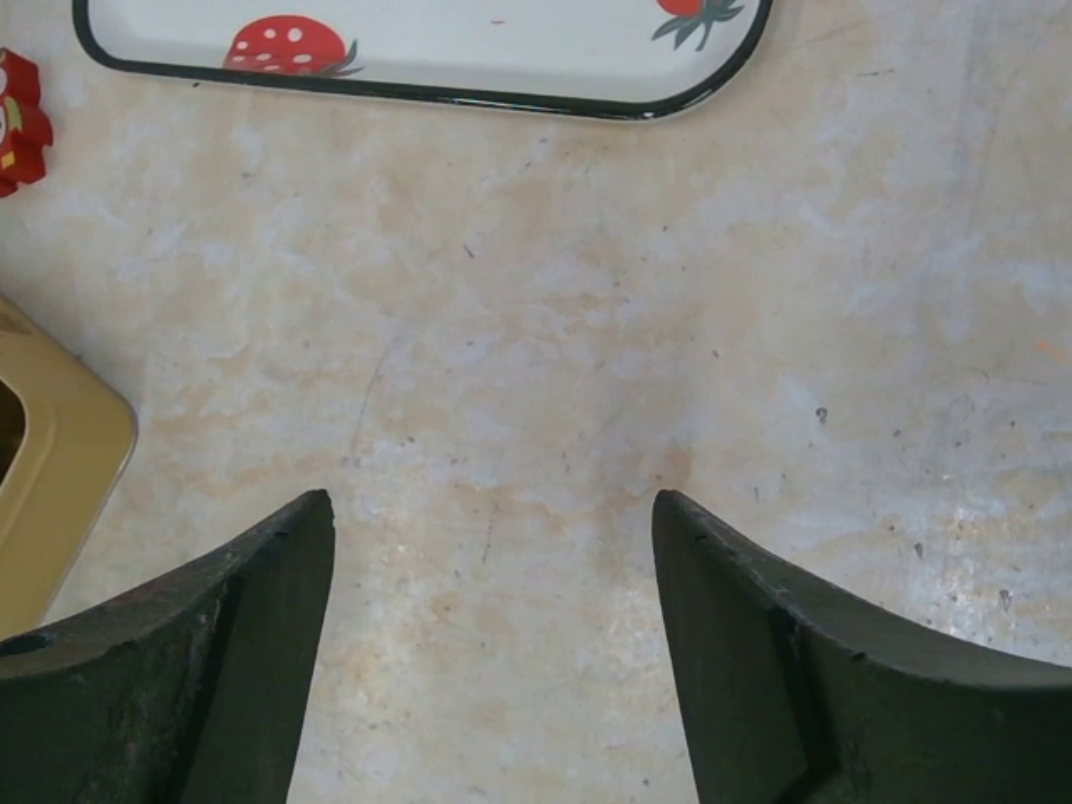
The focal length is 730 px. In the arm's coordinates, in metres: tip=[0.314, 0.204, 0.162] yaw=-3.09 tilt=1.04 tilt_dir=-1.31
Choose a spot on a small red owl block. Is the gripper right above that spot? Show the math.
Small red owl block: pixel (2, 134)
Going straight down, the gripper lands at: (625, 507)
Offset right in the picture ~ -0.327 m
Offset up in the picture ~ 0.198 m
Picture right, in the arm's axes = (cos(yaw), sin(yaw)) = (cos(-3.09), sin(-3.09)) = (-0.999, -0.052)
Picture up, in the arm's axes = (-sin(yaw), cos(yaw)) = (0.052, -0.999)
Move = offset right * picture right + offset up * picture up = -0.327 * (-0.999, -0.052) + 0.198 * (0.052, -0.999) = (0.337, -0.181) m
New position = tip + move = (0.314, 0.204) + (0.337, -0.181) = (0.651, 0.023) m
Distance to move = sqrt(0.337**2 + (-0.181)**2) = 0.383 m
Lined up (within 0.02 m)? 0.383 >= 0.02, so no
